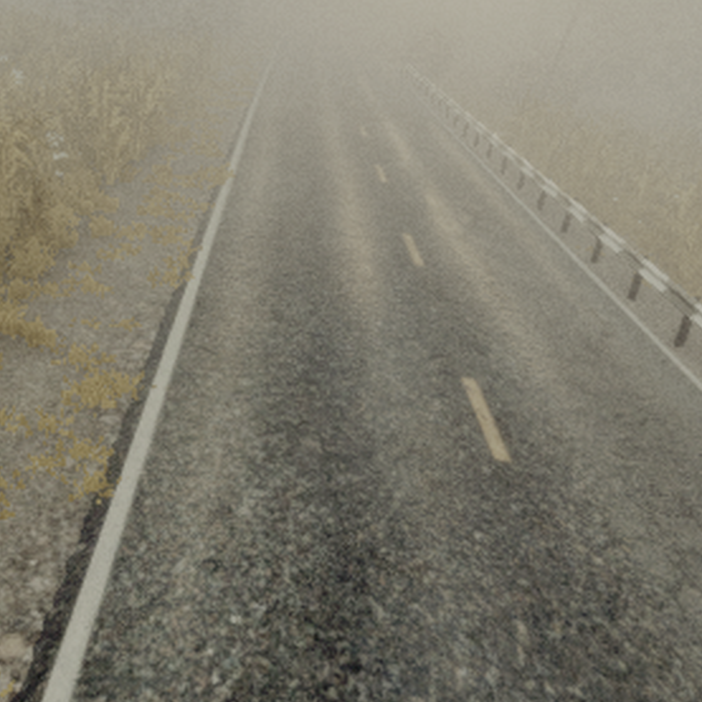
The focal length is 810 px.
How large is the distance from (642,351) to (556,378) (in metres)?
2.57

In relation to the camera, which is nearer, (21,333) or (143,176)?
(21,333)

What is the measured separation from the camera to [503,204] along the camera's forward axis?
2018 cm

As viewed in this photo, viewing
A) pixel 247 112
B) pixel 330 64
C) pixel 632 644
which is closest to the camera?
pixel 632 644

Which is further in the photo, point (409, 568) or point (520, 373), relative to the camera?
point (520, 373)

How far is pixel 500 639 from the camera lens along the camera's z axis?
656 cm

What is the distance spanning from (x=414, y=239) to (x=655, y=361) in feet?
15.6

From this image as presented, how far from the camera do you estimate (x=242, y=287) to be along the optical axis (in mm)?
11672

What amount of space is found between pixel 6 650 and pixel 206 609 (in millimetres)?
1388

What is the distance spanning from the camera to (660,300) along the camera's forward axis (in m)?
16.3

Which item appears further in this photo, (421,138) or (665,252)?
(421,138)

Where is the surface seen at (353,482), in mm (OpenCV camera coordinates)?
(-32, 1160, 7897)

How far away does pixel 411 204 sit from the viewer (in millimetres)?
17951

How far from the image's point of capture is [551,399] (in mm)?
10523

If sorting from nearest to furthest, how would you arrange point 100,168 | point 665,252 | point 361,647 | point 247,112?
point 361,647 → point 100,168 → point 665,252 → point 247,112

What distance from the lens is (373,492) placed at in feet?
25.7

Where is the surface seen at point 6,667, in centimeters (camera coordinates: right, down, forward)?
(-228, 203, 542)

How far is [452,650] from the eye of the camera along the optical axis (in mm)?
6339

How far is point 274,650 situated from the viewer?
234 inches

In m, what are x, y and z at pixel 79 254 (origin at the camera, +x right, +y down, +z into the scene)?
(-4.19, -1.50, 11.94)

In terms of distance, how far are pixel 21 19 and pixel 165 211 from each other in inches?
702

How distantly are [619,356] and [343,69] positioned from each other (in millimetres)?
32982

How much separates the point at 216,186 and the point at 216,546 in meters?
11.4
